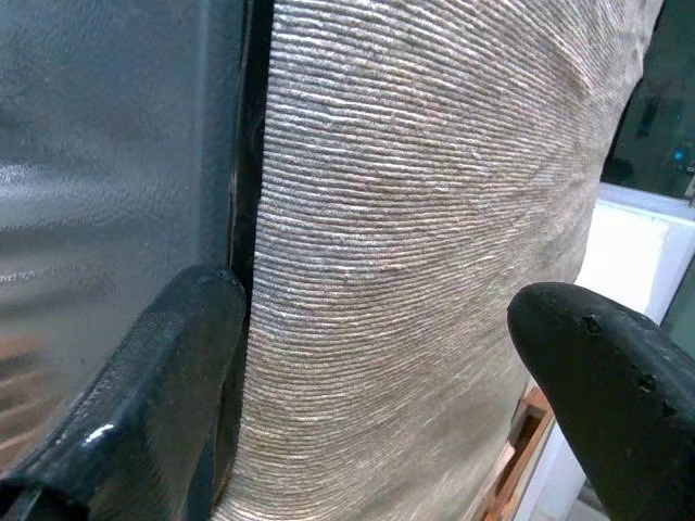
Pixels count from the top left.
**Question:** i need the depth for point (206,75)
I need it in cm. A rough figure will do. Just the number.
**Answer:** 9

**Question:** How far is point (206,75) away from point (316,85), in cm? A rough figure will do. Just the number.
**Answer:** 2

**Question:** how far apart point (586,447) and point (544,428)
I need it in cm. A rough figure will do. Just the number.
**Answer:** 58

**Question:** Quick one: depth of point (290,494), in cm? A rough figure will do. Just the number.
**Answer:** 13

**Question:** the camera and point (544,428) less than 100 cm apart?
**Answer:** yes

